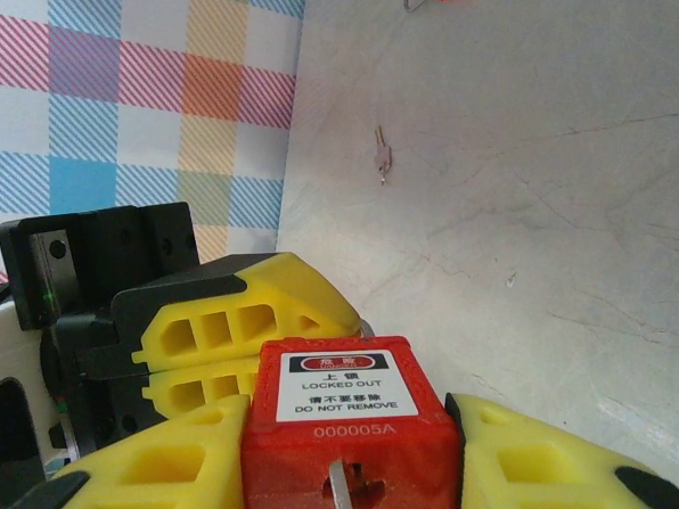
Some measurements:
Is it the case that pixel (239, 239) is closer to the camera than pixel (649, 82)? no
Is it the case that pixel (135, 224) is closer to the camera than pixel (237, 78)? yes
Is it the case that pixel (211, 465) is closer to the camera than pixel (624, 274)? yes
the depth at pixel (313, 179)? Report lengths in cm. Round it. 60 cm
